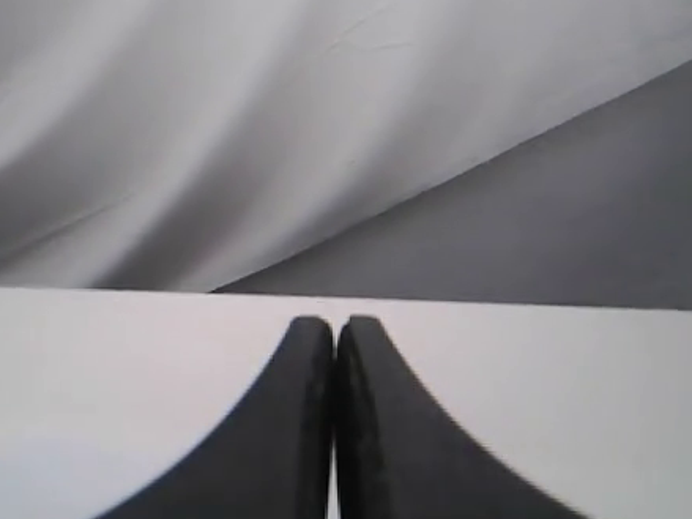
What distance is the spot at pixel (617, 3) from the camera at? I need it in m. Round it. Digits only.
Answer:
0.83
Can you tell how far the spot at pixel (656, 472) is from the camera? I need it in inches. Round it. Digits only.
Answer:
19
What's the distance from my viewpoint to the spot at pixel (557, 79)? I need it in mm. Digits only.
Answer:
872
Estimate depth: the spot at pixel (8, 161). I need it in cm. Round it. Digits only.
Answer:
114
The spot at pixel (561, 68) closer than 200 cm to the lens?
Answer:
Yes
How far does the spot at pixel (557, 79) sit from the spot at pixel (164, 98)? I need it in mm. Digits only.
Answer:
519
